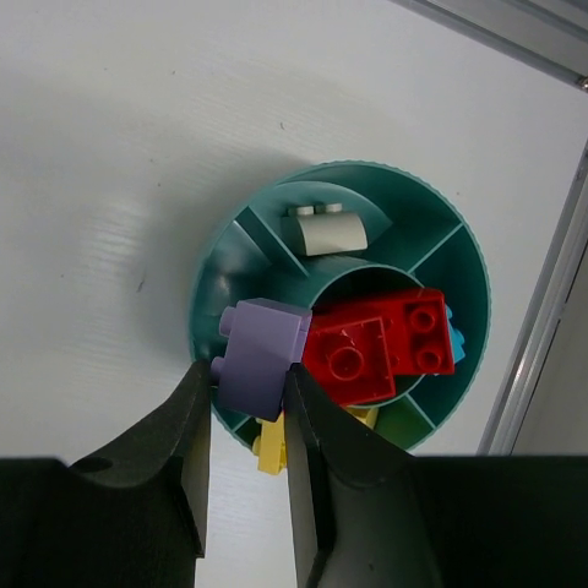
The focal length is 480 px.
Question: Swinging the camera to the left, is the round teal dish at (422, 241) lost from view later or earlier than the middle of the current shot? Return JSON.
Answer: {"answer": "earlier"}

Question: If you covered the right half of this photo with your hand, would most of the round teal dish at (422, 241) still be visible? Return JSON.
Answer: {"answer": "no"}

